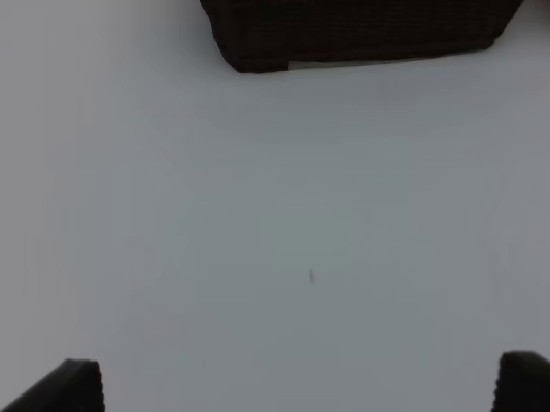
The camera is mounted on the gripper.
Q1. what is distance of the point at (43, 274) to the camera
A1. 0.413m.

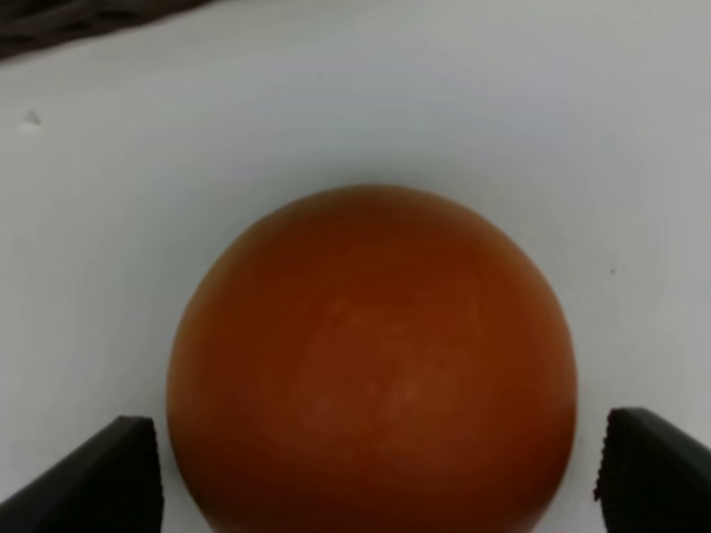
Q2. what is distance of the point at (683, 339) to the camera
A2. 0.139m.

